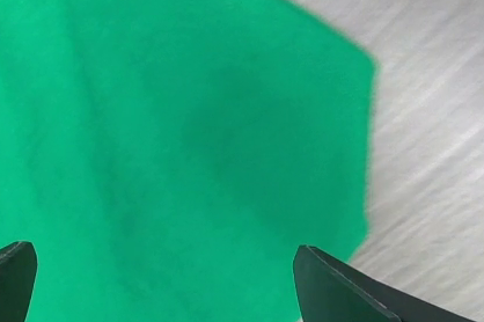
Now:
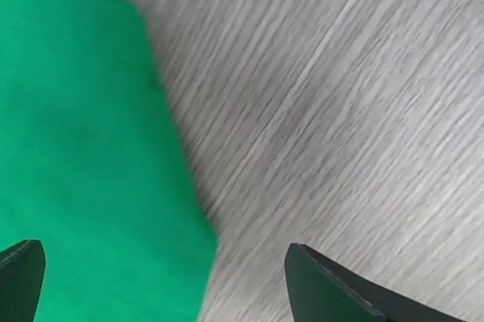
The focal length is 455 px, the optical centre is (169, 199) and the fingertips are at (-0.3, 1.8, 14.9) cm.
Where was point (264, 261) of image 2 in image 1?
[392, 259]
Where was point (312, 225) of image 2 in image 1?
[437, 240]
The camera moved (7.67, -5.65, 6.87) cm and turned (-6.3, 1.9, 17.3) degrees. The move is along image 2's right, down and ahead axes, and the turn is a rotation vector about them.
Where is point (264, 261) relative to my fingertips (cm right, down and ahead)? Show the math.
Same point in image 1: (392, 259)
Lens distortion: small
Without the rotation = (392, 259) rotated by (6.3, -1.9, -17.3) degrees = (374, 143)
Shift in y = 143 - 261 = -118 px
Pixels from centre = 143 - 199 = -56 px
Depth = (focal length * move down - pixels from centre * move ahead) / shift = (455 * (-5.65) - (-56) * 6.87) / (-118) = (-2570.75 - (-384.72)) / (-118) = -2186.03 / (-118) = 18.5 cm
Right of the camera = (x - centre x) * depth / focal length = (264 - 169) * 18.5 / 455 = 3.9 cm
Down from the camera = (y - centre y) * depth / focal length = (261 - 199) * 18.5 / 455 = 2.5 cm
From the fingertips = (right, down, depth) - fingertips = (3.9, 2.5, 18.5) - (-0.3, 1.8, 14.9) = (4.2, 0.7, 3.6) cm
Would closing now pinch that exact spot? no
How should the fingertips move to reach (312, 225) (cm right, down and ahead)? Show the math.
Same point in image 1: (437, 240)
Lens distortion: small
Without the rotation = (437, 240) rotated by (6.3, -1.9, -17.3) degrees = (411, 112)
Shift in y = 112 - 225 = -113 px
Pixels from centre = 112 - 199 = -87 px
Depth = (focal length * move down - pixels from centre * move ahead) / shift = (455 * (-5.65) - (-87) * 6.87) / (-113) = (-2570.75 - (-597.69)) / (-113) = -1973.06 / (-113) = 17.5 cm
Right of the camera = (x - centre x) * depth / focal length = (312 - 169) * 17.5 / 455 = 5.5 cm
Down from the camera = (y - centre y) * depth / focal length = (225 - 199) * 17.5 / 455 = 1.0 cm
From the fingertips = (right, down, depth) - fingertips = (5.5, 1.0, 17.5) - (-0.3, 1.8, 14.9) = (5.8, -0.8, 2.6) cm
Would closing now pinch that exact spot? no
